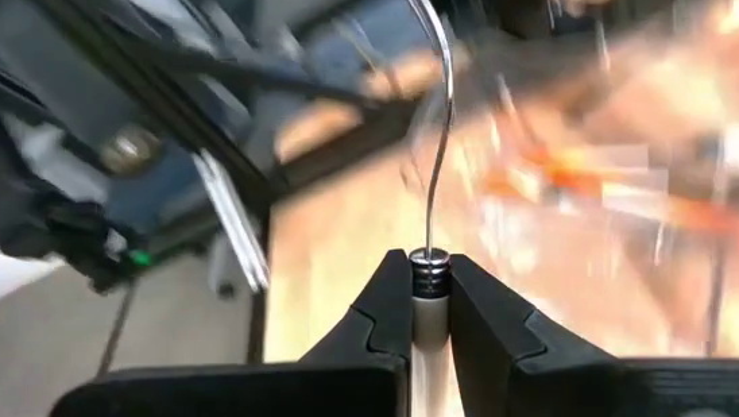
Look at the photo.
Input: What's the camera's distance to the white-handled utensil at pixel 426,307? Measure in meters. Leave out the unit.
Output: 0.10
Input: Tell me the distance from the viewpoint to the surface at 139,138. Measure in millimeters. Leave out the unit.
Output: 1684
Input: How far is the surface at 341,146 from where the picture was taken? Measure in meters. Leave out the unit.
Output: 0.54
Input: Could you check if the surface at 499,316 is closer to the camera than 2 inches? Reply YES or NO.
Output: NO.
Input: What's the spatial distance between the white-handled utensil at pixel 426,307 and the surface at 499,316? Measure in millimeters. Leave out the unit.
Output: 27
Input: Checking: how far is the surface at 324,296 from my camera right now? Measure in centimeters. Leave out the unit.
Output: 42
